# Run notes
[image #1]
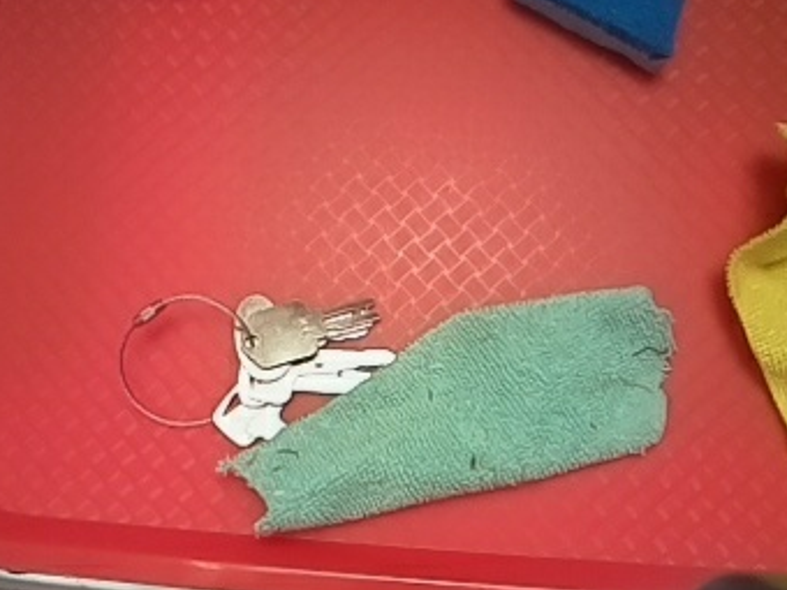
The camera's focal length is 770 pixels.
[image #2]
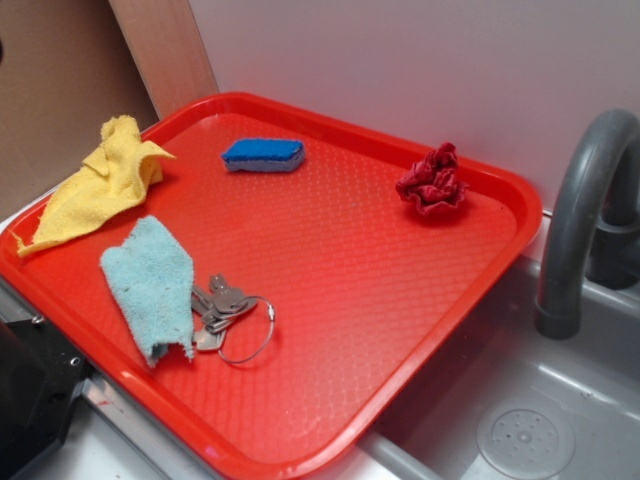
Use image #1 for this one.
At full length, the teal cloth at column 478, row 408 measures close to 16.0 centimeters.
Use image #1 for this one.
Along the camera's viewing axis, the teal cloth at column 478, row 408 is 27.5 centimeters out.
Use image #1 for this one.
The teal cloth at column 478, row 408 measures 6.1 centimeters across.
